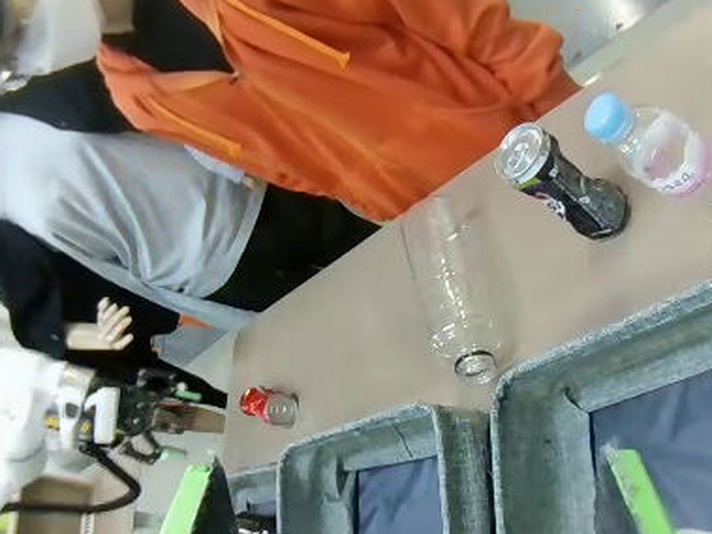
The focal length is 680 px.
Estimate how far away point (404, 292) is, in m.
0.880
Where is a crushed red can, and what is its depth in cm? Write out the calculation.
Position in the image: (275, 405)
Edge pixels: (240, 398), (295, 412)
Apparent size = sqrt((295 - 240)^2 + (412 - 398)^2) = 57 px
True size ≈ 9.1 cm
Distance = focal length * true size / apparent size = 680 * 9.1 / 57 = 108.6 cm
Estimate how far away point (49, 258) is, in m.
1.182
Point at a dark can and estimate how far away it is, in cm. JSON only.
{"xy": [530, 160], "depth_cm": 55.4}
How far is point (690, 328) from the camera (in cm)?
47.6
